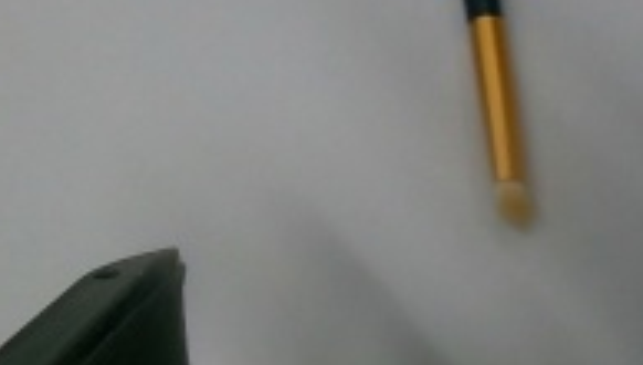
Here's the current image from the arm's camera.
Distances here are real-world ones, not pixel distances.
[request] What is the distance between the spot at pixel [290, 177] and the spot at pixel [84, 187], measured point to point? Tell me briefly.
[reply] Somewhere around 4.5 cm.
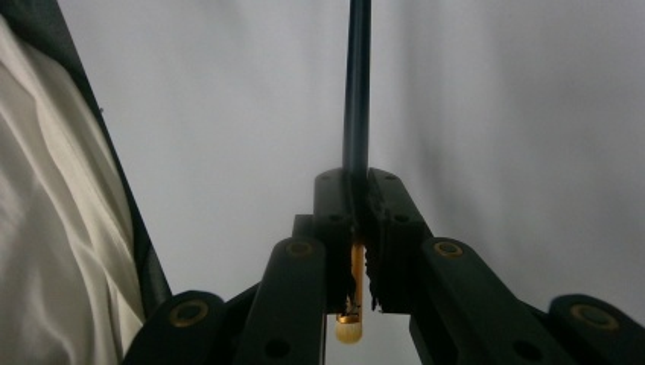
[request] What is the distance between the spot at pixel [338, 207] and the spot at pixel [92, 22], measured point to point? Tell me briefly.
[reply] Somewhere around 20.2 cm.
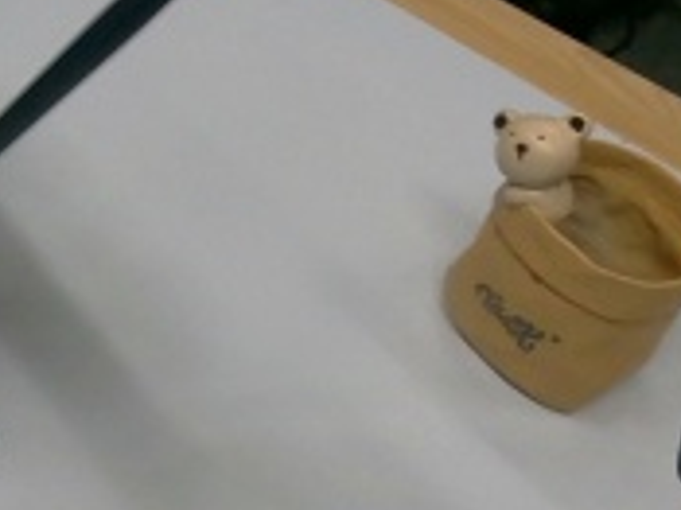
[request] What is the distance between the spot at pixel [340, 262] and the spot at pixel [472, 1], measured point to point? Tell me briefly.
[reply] Somewhere around 29.6 cm.
